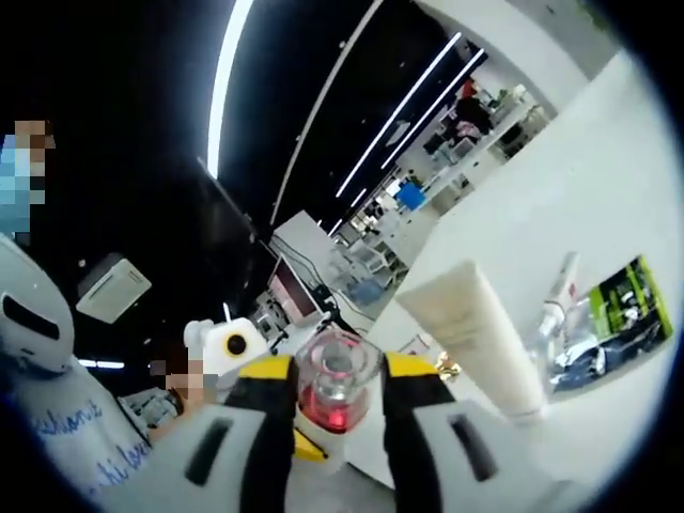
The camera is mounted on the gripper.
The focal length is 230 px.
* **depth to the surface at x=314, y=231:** 16.8 feet
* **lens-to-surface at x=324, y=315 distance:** 2.3 feet
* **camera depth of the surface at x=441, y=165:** 15.3 feet
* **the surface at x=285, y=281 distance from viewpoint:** 2.6 feet
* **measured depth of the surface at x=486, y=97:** 10.8 feet
